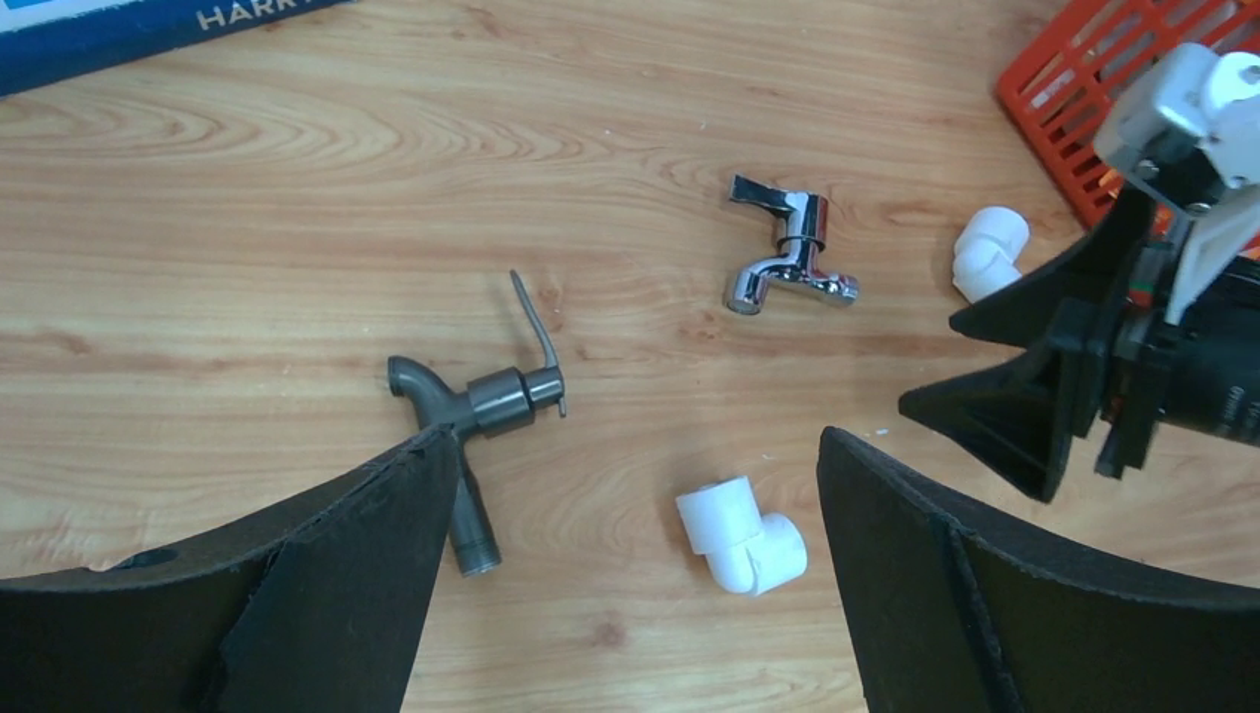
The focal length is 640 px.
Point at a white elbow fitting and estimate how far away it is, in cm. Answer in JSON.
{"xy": [749, 545], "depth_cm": 30.4}
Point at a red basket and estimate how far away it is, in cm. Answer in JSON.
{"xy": [1104, 40], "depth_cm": 40.9}
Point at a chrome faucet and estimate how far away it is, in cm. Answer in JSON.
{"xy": [794, 207], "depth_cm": 37.7}
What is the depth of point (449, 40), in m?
0.369
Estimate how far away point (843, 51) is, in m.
0.459
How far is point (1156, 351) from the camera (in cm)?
21.3
